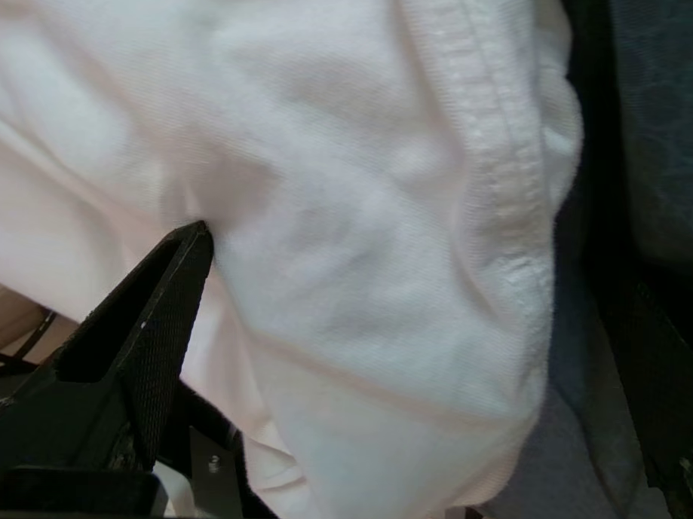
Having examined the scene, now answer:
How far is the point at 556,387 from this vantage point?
14.1cm

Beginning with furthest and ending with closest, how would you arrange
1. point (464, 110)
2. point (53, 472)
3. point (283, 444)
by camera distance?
point (283, 444) → point (464, 110) → point (53, 472)

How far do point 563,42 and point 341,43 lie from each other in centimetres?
4.4

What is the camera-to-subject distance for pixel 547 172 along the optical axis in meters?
0.095

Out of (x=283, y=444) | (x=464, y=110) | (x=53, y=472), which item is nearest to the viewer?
(x=53, y=472)

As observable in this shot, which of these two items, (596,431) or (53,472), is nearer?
(53,472)

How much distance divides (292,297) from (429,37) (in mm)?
62

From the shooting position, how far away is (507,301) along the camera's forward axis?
10.0 cm

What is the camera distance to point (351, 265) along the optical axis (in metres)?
0.105

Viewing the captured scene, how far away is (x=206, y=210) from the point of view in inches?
4.51

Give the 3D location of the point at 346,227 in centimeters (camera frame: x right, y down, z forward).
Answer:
(0.0, -0.7, 10.3)

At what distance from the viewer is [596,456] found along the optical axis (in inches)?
5.80

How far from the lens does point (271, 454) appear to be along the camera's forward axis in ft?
0.457

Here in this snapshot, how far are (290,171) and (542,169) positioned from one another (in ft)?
0.165

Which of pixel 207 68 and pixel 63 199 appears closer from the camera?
pixel 207 68

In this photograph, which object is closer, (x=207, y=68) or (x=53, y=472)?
(x=53, y=472)

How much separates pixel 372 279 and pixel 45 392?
6.3cm

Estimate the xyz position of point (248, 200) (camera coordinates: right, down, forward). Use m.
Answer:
(-0.022, -0.013, 0.110)

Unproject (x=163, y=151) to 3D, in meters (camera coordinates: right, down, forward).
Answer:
(-0.041, -0.024, 0.109)

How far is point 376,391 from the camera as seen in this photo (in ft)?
0.369

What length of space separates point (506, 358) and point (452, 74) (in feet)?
0.195

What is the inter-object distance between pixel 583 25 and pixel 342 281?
73 millimetres

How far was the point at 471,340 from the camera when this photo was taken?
10.4cm
